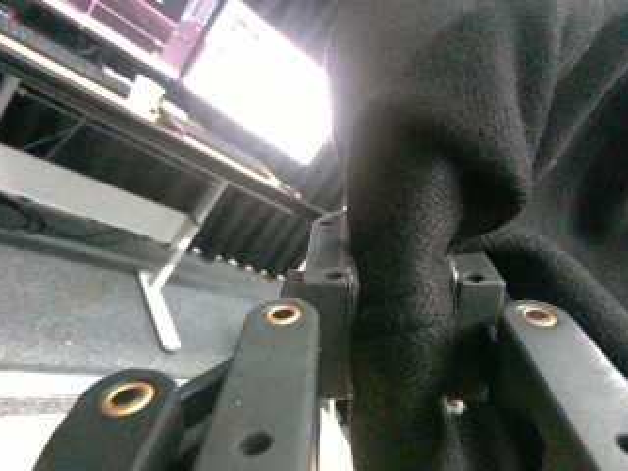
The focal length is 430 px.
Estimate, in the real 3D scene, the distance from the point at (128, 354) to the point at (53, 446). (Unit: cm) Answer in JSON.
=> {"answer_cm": 158.7}
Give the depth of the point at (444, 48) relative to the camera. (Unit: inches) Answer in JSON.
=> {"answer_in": 3.1}
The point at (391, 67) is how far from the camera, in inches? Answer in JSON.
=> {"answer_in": 3.3}
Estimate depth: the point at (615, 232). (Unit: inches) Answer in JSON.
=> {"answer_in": 7.1}
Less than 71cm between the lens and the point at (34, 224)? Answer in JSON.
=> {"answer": false}
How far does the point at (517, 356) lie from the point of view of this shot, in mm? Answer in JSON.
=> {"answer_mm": 65}
